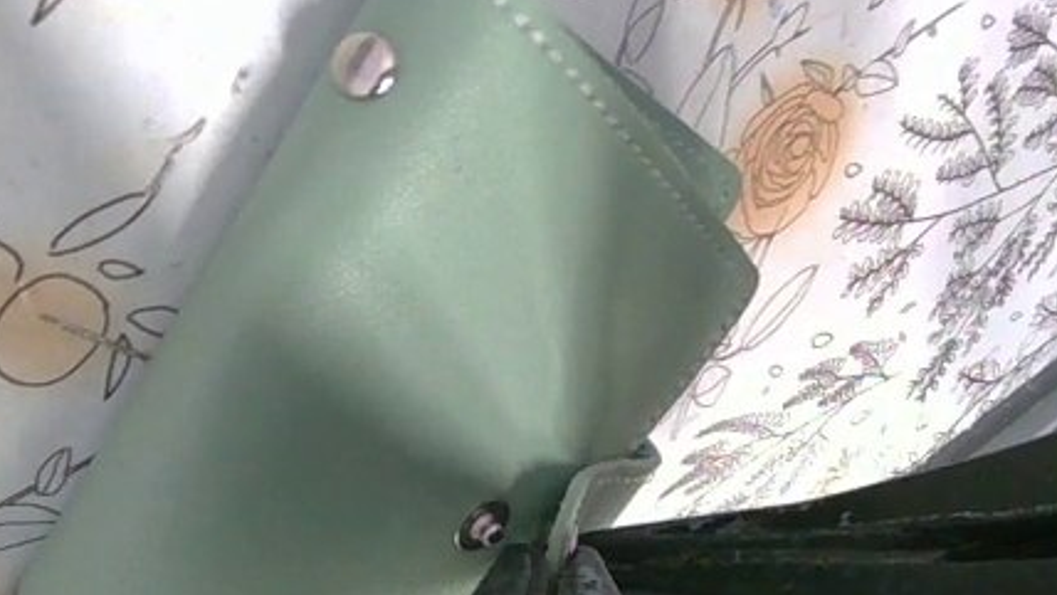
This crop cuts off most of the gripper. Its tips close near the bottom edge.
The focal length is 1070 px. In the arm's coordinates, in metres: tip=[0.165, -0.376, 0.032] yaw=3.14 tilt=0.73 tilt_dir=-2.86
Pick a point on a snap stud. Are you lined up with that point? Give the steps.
Snap stud: pixel (482, 534)
Going straight down, the gripper lands at: (457, 488)
Error right in the picture ≈ -0.007 m, after correcting for the viewing angle (in raw pixels, the point is right of the landing spot)
Error up in the picture ≈ 0.008 m, after correcting for the viewing angle (in raw pixels, the point is below the landing spot)
Picture right, in the arm's axes = (cos(yaw), sin(yaw)) = (cos(3.14), sin(3.14)) = (-1.000, 0.002)
Picture up, in the arm's axes = (-sin(yaw), cos(yaw)) = (-0.002, -1.000)
Move = error right · picture right + error up · picture up = -0.007 · (-1.000, 0.002) + 0.008 · (-0.002, -1.000) = (0.007, -0.008) m
Goal = tip + move = (0.165, -0.376) + (0.007, -0.008) = (0.172, -0.384) m
Length of the move = √(0.007² + (-0.008)²) = 0.011 m
Lined up (within 0.02 m)? 0.011 < 0.02, so yes
